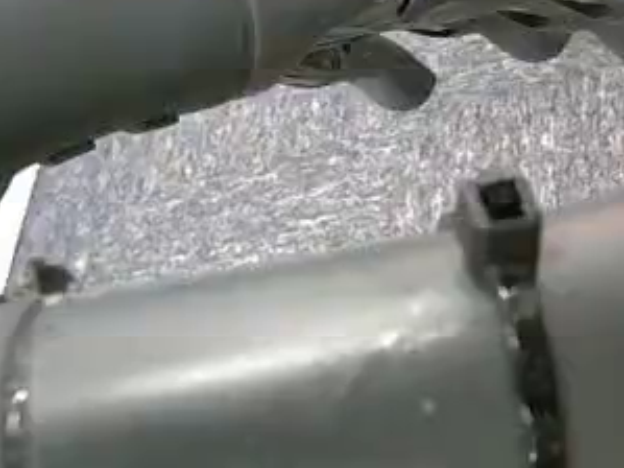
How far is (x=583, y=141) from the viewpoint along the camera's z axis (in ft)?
2.19

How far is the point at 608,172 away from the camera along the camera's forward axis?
64.4cm

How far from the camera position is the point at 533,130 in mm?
703

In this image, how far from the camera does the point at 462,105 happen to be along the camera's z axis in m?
0.76
